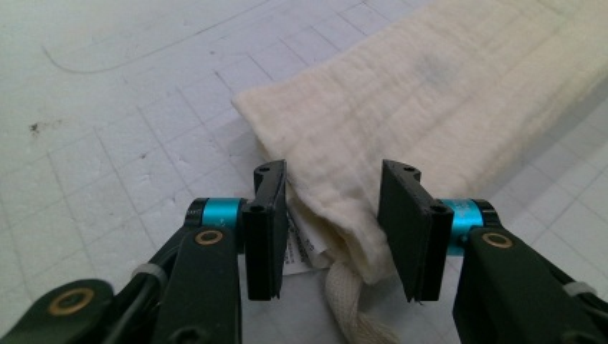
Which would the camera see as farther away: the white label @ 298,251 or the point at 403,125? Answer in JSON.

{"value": "point at 403,125"}

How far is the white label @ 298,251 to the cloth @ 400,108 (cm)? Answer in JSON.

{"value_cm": 7.2}

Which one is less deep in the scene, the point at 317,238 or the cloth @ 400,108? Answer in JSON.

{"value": "point at 317,238"}

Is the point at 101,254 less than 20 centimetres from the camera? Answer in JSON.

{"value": true}

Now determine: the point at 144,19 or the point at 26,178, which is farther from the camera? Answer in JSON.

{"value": "point at 144,19"}

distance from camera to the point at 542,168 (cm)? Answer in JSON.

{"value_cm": 12.9}

